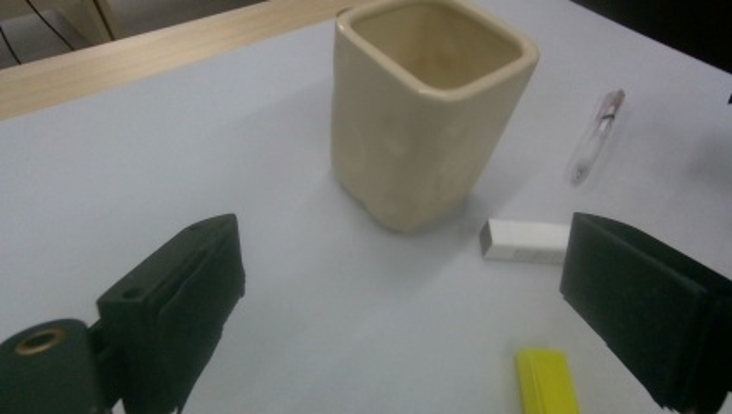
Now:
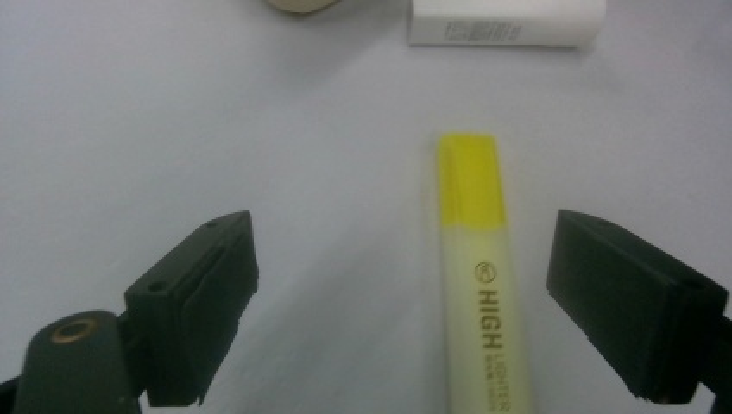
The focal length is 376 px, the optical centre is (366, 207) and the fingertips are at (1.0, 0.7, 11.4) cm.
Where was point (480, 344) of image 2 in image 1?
out of view
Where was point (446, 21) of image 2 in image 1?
[515, 248]
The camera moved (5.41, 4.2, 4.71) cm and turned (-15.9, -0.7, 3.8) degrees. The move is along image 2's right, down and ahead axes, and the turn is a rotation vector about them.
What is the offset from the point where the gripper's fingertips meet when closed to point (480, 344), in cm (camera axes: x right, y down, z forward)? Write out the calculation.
Match in image 1: out of view, so can't triangulate
Depth ≈ 12.4 cm
Right of the camera = (x - centre x) × depth / focal length = (480 - 366) × 12.4 / 376 = 3.8 cm
Down from the camera = (y - centre y) × depth / focal length = (344 - 207) × 12.4 / 376 = 4.5 cm
Offset = (right, down, depth) - fingertips = (3.8, 4.5, 12.4) - (1.0, 0.7, 11.4) = (2.8, 3.8, 1.0) cm
Is that point where the fingertips would close? no
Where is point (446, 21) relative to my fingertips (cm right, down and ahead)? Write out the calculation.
Match in image 1: (515, 248)
Lens distortion: small
Corrected for the turn = (515, 248) rotated by (15.9, 0.7, -3.8) degrees = (521, 133)
Disparity in y = 133 - 21 = 112 px
Pixels from centre = 133 - 207 = -74 px
Depth = (focal length × move down - pixels from centre × move ahead) / disparity = (376 × 4.2 - (-74) × 4.71) / 112 = (1579.2 - (-348.54)) / 112 = 1927.74 / 112 = 17.2 cm
Right of the camera = (x - centre x) × depth / focal length = (446 - 366) × 17.2 / 376 = 3.7 cm
Down from the camera = (y - centre y) × depth / focal length = (21 - 207) × 17.2 / 376 = -8.5 cm
Offset = (right, down, depth) - fingertips = (3.7, -8.5, 17.2) - (1.0, 0.7, 11.4) = (2.7, -9.2, 5.8) cm
Is that point where the fingertips would close? no
